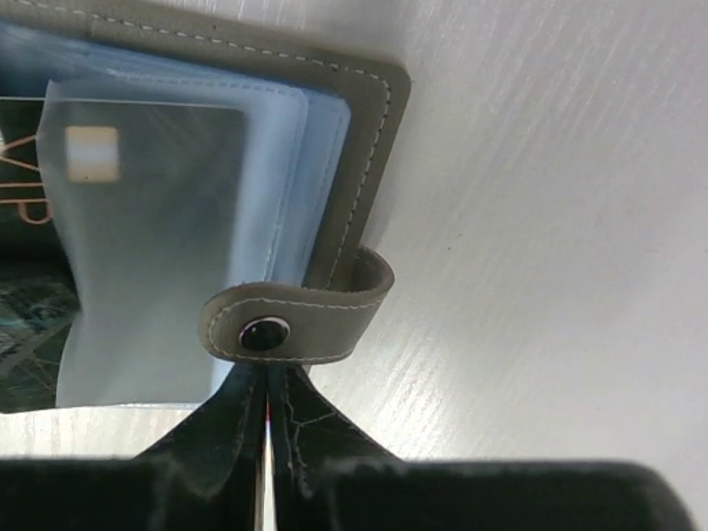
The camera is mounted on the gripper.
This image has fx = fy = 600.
**Question:** Which of the point at (670, 325) and the point at (28, 344) is at the front, depth-wise? Answer in a sentence.
**Answer:** Looking at the point at (670, 325) and the point at (28, 344), what sits nearer the lens is the point at (28, 344).

**Question:** I need to know which is nearer the camera, the point at (25, 259) or the point at (485, 388). Answer in a sentence.
**Answer:** Comparing the point at (25, 259) with the point at (485, 388), the nearer to the camera is the point at (25, 259).

**Question:** What is the depth value of the point at (332, 3)? Answer in a sentence.
**Answer:** Looking through the camera, the point at (332, 3) is about 105 mm away.

**Question:** What's the distance to the point at (69, 186) from the camera position? Answer in a sentence.
**Answer:** In camera coordinates, the point at (69, 186) has a depth of 109 mm.

**Question:** Camera distance of the point at (99, 277)? Answer in a sentence.
**Answer:** From the viewpoint of this photo, the point at (99, 277) is 123 mm away.

**Question:** Estimate, in the real 3D scene, the distance from the point at (28, 344) to the point at (69, 186). Answer in a sentence.
**Answer:** The point at (69, 186) lies at a distance from the point at (28, 344) of about 35 mm.

